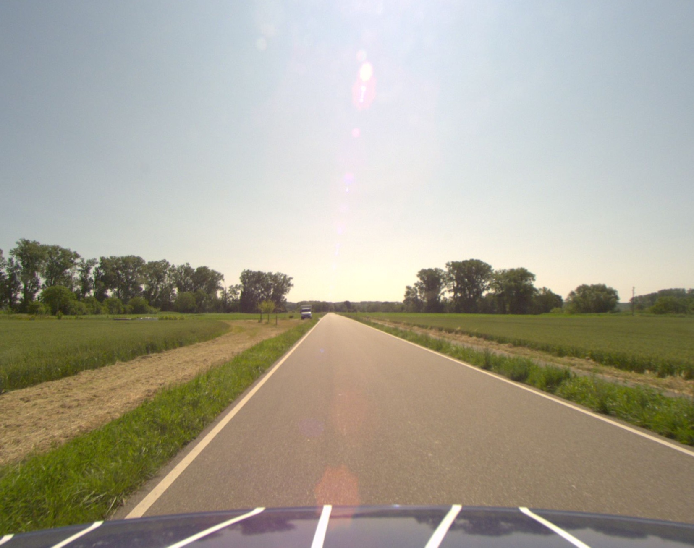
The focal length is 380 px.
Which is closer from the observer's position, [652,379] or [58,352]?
[652,379]

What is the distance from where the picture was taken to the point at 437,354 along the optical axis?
15071 mm

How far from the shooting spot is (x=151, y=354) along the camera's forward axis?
16.8 metres

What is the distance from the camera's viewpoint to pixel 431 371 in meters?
10.4

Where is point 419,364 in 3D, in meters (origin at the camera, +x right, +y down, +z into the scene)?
(2.24, 2.85, 11.89)

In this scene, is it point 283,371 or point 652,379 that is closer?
point 283,371

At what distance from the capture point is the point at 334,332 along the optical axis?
27.8m

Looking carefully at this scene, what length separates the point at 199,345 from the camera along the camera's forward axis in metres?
22.2

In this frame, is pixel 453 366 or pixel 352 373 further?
pixel 453 366

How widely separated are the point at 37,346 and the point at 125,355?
15.3ft

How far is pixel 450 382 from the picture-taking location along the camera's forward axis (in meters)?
8.97

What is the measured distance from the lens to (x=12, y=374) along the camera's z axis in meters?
9.12

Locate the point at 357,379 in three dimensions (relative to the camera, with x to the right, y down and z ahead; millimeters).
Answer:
(227, 2538, 9008)

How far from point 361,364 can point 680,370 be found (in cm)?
875

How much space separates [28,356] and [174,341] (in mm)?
7893

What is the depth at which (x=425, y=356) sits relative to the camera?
46.5ft

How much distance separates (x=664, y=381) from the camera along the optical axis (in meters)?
11.2

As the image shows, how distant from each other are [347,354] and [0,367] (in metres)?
10.6

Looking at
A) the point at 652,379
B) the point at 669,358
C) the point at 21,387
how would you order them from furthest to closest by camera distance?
the point at 669,358, the point at 652,379, the point at 21,387

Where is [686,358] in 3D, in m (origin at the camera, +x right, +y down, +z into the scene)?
(10.88, 2.76, 12.68)

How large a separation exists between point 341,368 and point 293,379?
6.73 feet

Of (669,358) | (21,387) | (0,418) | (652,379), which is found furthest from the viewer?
(669,358)

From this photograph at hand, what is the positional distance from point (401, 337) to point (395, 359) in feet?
33.3
